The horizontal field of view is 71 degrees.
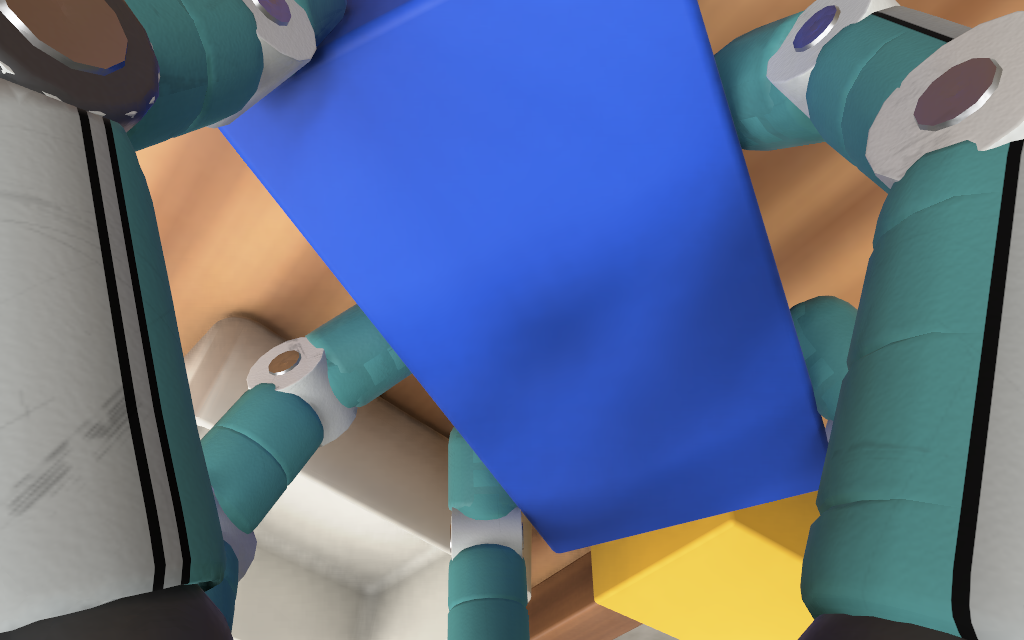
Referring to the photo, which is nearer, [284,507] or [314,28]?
[314,28]

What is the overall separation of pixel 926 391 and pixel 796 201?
180 millimetres

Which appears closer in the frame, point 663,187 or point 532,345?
point 663,187

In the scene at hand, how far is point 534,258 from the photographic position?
4.72 inches

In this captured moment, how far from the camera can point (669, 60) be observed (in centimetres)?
9.8

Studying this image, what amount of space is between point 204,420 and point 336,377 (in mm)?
95

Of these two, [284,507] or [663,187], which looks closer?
[663,187]

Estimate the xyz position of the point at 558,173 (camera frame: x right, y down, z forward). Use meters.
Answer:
(0.007, -0.023, 0.109)

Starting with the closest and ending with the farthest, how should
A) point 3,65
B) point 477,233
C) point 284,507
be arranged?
point 3,65, point 477,233, point 284,507

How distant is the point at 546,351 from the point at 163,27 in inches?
3.32

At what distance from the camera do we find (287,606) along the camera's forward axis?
0.324m

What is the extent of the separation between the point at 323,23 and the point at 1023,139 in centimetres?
8.4

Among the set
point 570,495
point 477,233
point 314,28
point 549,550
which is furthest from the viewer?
point 549,550

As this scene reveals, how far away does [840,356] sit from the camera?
137mm

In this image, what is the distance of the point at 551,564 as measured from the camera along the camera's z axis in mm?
348

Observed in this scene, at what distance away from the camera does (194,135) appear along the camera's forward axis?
0.673 feet

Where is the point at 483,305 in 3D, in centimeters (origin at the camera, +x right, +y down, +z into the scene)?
(-0.5, -0.3, 12.7)

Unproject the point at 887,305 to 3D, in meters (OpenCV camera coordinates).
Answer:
(0.029, -0.001, 0.054)

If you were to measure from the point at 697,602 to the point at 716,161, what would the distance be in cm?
21.2

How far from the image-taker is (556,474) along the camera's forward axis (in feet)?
0.516

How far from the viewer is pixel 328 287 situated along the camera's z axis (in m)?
0.240

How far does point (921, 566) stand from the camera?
42 millimetres

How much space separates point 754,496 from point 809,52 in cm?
10.4
